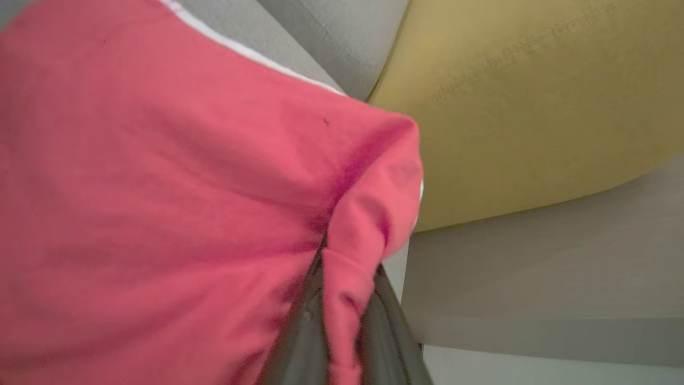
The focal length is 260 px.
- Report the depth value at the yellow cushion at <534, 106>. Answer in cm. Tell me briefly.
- The yellow cushion at <534, 106> sits about 31.3 cm away.
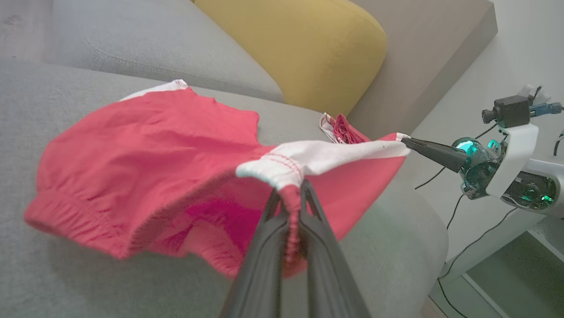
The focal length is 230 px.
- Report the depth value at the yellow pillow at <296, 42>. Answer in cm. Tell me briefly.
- The yellow pillow at <296, 42> sits about 83.8 cm away.
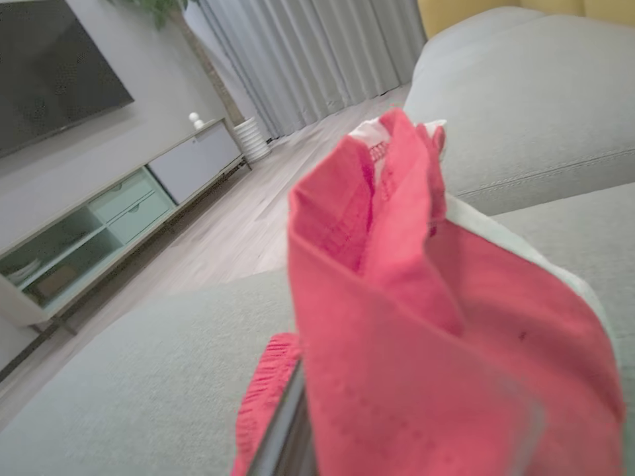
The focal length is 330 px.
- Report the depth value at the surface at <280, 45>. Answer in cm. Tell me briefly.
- The surface at <280, 45> sits about 344.5 cm away.
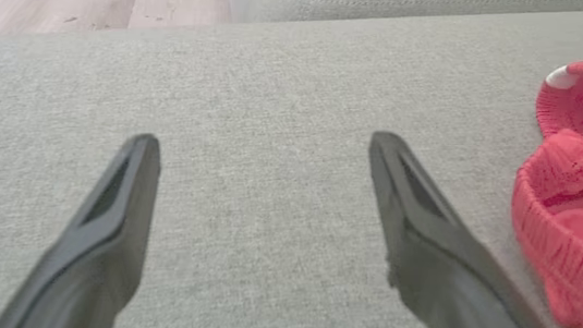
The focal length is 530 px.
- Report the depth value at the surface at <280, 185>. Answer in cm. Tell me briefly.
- The surface at <280, 185> sits about 23.9 cm away.
